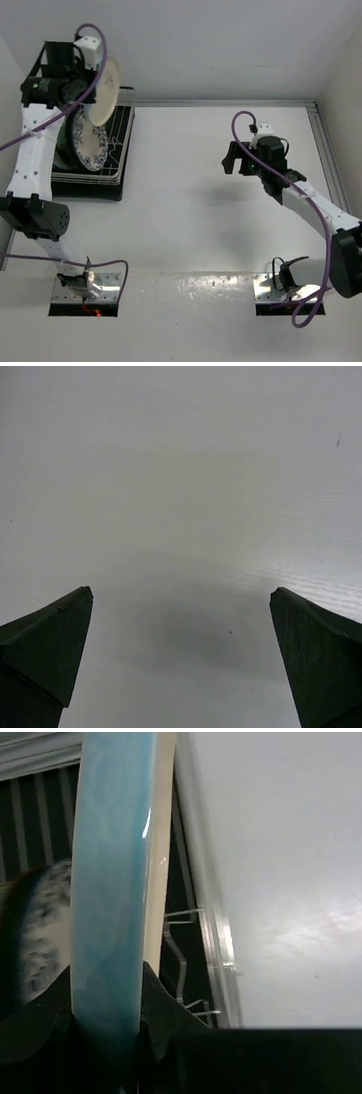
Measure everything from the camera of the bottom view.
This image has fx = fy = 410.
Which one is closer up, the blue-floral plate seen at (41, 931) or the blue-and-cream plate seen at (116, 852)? The blue-and-cream plate.
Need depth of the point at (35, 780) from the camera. 47.1 centimetres.
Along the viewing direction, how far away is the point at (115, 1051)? 8.8 centimetres.
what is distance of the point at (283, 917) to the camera 48.8 centimetres.
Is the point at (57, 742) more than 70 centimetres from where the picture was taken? No.
